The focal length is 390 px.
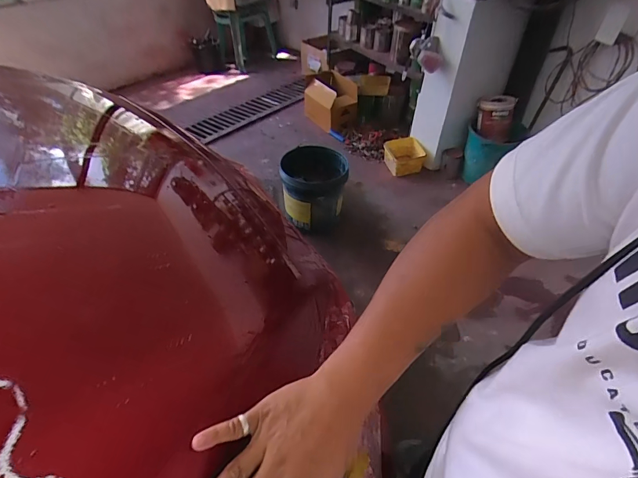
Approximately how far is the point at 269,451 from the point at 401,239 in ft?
5.270

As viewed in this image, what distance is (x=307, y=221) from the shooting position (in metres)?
1.889

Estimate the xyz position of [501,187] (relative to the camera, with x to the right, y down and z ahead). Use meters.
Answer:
(0.154, -0.044, 0.330)

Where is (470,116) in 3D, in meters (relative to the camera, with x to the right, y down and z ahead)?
(0.927, -0.750, 2.396)

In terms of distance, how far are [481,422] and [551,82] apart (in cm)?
227.4

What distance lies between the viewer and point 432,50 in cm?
202.0

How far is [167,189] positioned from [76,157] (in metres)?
0.891

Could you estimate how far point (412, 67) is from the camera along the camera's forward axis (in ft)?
7.586

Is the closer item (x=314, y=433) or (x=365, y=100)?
(x=314, y=433)

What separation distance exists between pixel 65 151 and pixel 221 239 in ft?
3.640

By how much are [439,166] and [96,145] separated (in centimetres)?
171.1

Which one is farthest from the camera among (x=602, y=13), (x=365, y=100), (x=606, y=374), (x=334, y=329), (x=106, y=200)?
(x=365, y=100)

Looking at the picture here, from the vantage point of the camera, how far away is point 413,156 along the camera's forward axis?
226.0cm

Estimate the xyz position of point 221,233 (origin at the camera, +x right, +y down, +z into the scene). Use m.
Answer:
(-0.267, -0.015, 1.070)

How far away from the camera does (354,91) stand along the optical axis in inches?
107.20

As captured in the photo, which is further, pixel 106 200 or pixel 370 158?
pixel 370 158

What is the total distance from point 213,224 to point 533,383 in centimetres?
93.0

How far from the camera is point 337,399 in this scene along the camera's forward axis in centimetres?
38.1

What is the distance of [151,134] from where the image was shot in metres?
1.183

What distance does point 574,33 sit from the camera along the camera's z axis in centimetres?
191.7

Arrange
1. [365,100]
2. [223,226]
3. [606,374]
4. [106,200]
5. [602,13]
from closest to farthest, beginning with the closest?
1. [606,374]
2. [223,226]
3. [106,200]
4. [602,13]
5. [365,100]

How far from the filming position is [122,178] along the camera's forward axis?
1301 millimetres

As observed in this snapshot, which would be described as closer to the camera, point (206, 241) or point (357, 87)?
point (206, 241)
